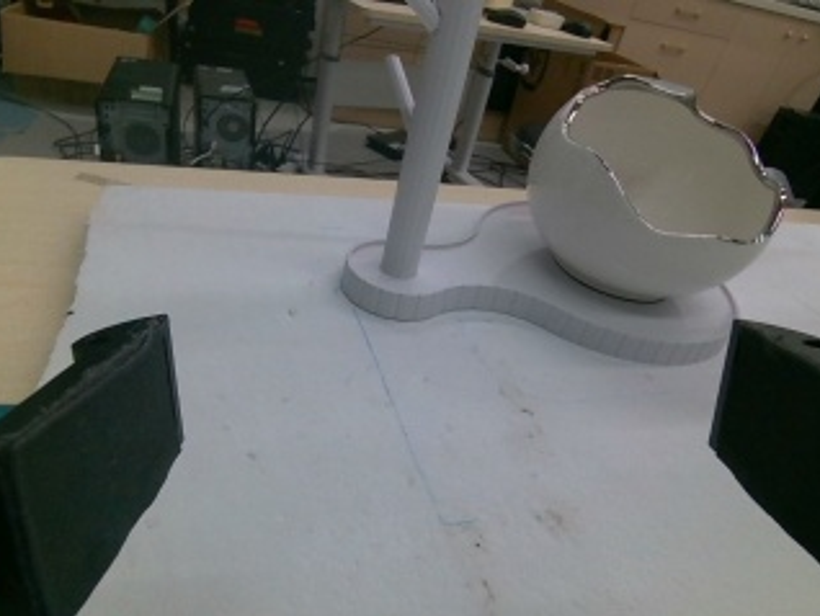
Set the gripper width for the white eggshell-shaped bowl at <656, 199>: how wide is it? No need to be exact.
It's about 5 in across.
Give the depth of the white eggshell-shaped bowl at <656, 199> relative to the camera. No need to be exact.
The camera is 15 in from the white eggshell-shaped bowl at <656, 199>.
